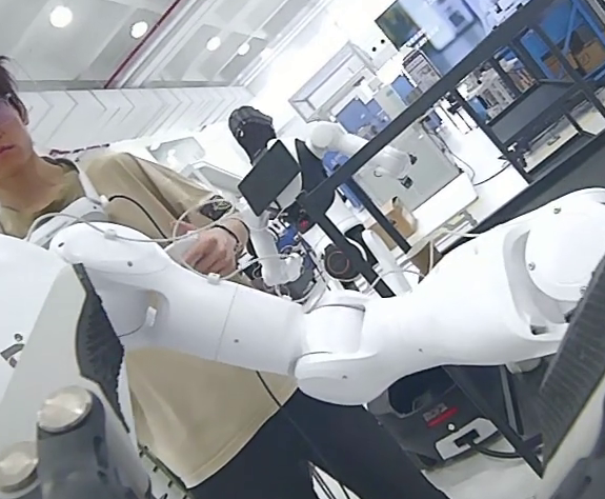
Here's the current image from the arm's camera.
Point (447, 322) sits 17.2 in from the camera.
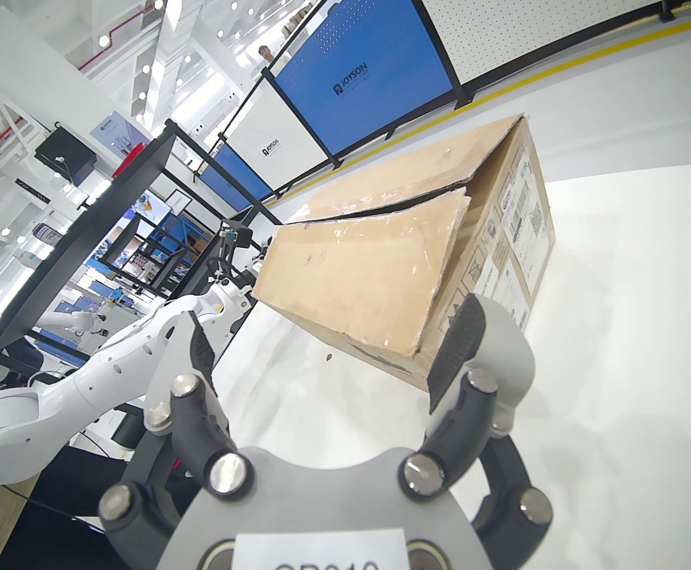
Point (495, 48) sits 61.2 in from the camera.
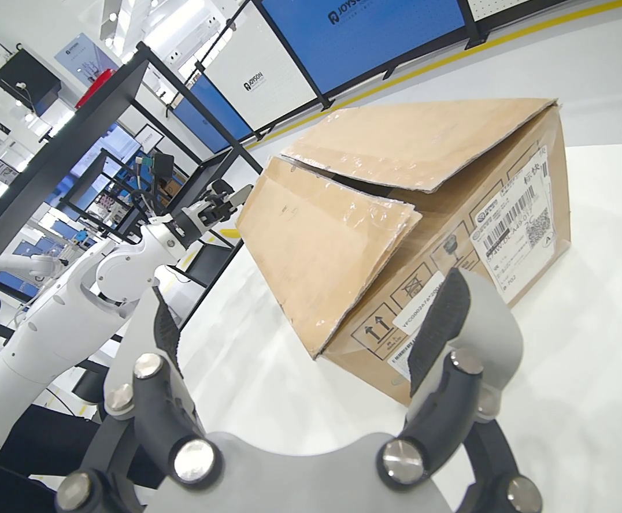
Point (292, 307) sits 8.8 in from the camera.
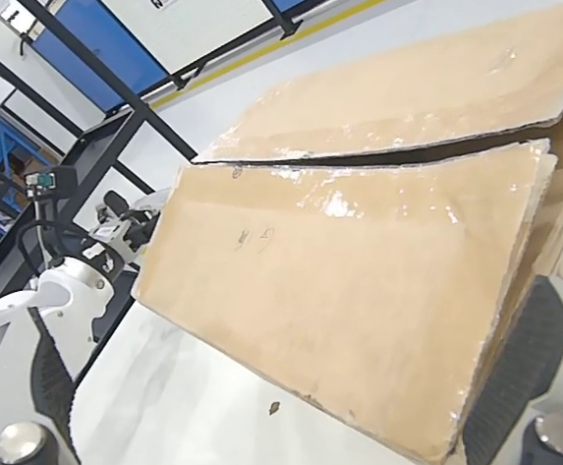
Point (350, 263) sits 8.7 in from the camera.
